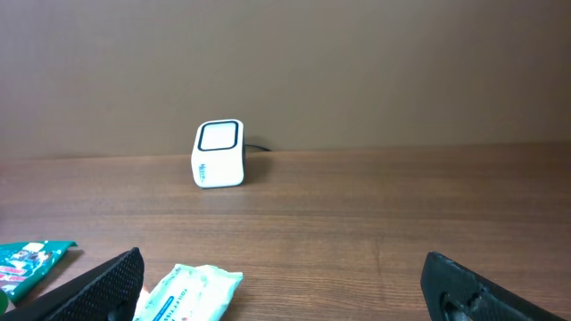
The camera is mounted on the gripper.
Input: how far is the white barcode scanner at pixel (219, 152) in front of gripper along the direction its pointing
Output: 395 millimetres
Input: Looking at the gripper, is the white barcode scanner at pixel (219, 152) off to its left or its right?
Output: left
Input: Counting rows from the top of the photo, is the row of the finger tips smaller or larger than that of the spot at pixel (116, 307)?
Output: smaller
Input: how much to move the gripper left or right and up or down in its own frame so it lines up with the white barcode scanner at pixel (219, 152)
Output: left: 115 millimetres, then down: 128 millimetres
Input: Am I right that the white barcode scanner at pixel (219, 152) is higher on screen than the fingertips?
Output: yes
